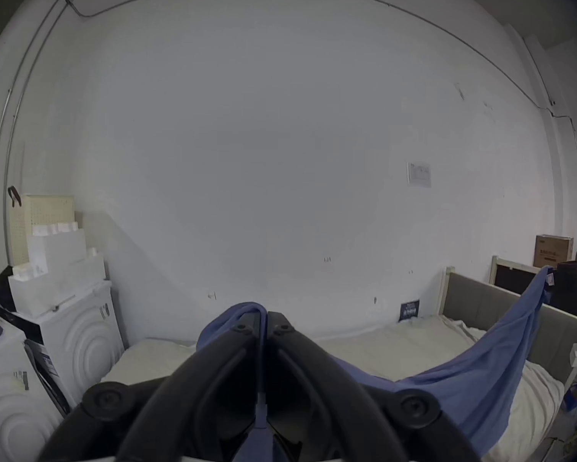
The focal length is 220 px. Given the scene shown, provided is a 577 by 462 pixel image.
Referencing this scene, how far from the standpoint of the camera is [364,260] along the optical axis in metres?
1.244

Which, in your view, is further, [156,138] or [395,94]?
[395,94]

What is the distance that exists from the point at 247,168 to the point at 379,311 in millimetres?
1200

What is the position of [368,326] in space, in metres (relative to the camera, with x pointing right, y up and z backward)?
(0.533, -0.622, -1.285)

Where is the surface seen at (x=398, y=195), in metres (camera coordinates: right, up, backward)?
(0.694, 0.217, -1.250)

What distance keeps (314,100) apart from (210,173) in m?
0.731

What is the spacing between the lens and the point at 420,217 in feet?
4.231

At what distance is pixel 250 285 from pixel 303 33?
166.3cm

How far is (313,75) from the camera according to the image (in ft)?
3.602

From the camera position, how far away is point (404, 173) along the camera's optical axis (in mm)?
1246

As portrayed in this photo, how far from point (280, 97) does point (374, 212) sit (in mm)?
863

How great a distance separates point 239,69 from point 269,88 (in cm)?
22.6

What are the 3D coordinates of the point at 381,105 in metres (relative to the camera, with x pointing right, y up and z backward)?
(0.628, 0.804, -1.184)

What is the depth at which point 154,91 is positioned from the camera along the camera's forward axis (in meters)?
0.958

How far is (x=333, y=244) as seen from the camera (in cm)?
120.4

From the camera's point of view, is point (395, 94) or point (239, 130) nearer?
point (239, 130)

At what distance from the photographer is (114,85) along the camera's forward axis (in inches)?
35.21

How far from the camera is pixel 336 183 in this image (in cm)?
117.8

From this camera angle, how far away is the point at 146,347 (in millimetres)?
881

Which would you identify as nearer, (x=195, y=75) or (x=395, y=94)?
(x=195, y=75)

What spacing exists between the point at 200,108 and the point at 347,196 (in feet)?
3.195
